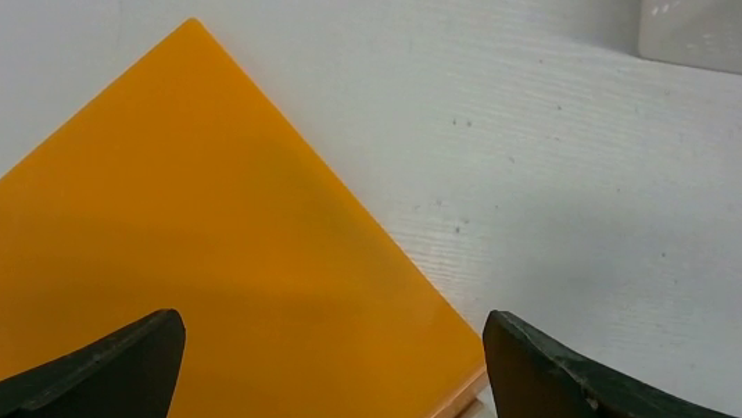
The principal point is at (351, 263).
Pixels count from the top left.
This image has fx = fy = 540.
[request] Compute the position of the orange folder relative to the camera in cm. Axis convention: x right, y down, z forward.
[reply] (-8.8, -3.3, 27.1)
